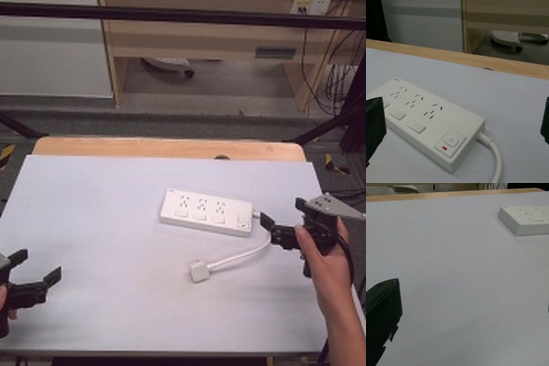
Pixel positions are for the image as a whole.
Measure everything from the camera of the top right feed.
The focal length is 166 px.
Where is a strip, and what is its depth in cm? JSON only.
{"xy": [425, 120], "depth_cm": 25.2}
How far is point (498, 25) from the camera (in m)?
1.343
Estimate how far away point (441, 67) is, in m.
0.416
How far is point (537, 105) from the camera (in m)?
0.289
